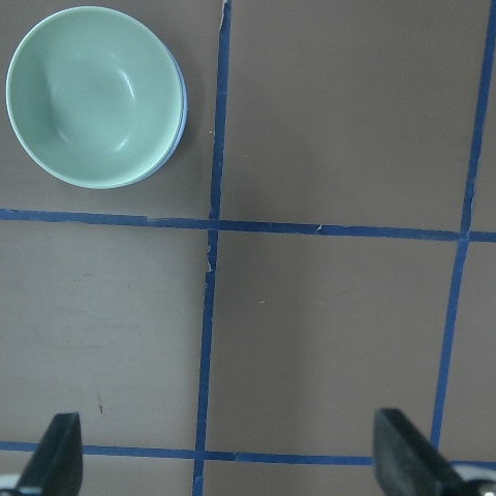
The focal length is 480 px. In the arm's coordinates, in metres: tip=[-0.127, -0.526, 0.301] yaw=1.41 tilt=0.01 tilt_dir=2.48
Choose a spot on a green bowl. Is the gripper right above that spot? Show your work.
Green bowl: at (97, 90)
Spot straight below the gripper: (200, 276)
Error right in the image ≈ -0.090 m
Error up in the image ≈ 0.175 m
Image right, in the arm's axes = (cos(yaw), sin(yaw)) = (cos(1.41), sin(1.41)) = (0.160, 0.987)
Image up, in the arm's axes = (-sin(yaw), cos(yaw)) = (-0.987, 0.160)
Move = error right × image right + error up × image up = -0.090 × (0.160, 0.987) + 0.175 × (-0.987, 0.160) = (-0.187, -0.061) m
Target = tip + move = (-0.127, -0.526) + (-0.187, -0.061) = (-0.314, -0.587) m
Distance to move = √((-0.187)² + (-0.061)²) = 0.197 m
Lined up (within 0.02 m)? 0.197 ≥ 0.02, so no
